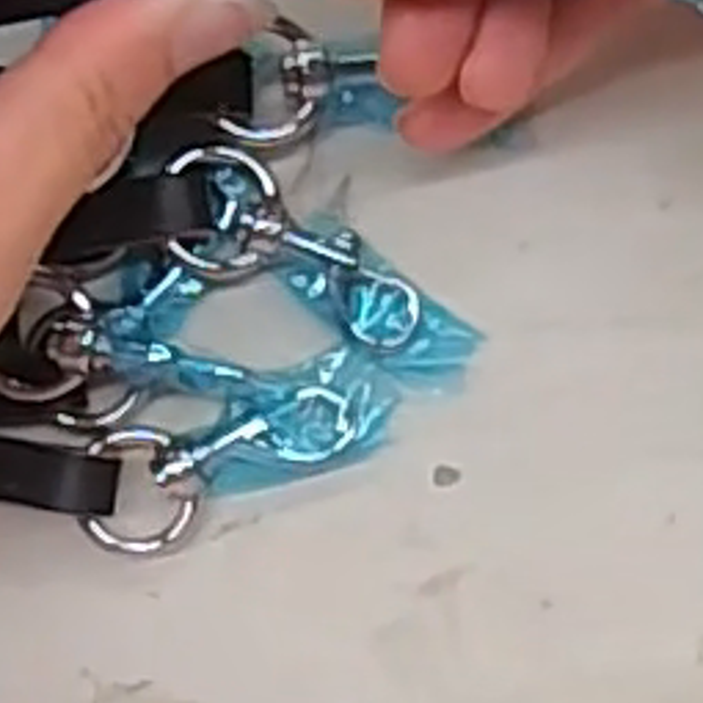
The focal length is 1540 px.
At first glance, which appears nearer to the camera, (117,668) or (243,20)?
(243,20)

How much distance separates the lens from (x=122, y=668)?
0.904 feet

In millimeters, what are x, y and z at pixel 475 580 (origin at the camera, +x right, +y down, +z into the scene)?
(22, 41, 275)

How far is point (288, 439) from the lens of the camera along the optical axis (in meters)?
0.269

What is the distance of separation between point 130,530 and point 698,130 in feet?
0.397

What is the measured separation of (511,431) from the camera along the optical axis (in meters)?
0.274

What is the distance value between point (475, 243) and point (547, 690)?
0.080m

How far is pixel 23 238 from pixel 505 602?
11.4cm

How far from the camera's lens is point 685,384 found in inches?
10.74

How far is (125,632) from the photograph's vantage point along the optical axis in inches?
10.86

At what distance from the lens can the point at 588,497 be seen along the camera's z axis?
275 millimetres

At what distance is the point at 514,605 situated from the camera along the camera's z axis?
0.901 ft

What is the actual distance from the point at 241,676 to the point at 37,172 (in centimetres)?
10.7

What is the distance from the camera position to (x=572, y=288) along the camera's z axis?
0.891ft

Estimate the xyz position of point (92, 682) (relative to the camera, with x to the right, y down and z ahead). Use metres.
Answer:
(-0.047, 0.060, 0.276)

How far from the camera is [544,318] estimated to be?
27.2 centimetres

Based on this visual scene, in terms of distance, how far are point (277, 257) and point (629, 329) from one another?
0.063m

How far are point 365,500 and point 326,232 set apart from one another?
48 millimetres

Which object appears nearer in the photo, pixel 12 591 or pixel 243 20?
pixel 243 20

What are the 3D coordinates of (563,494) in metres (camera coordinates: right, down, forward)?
(0.038, 0.026, 0.275)
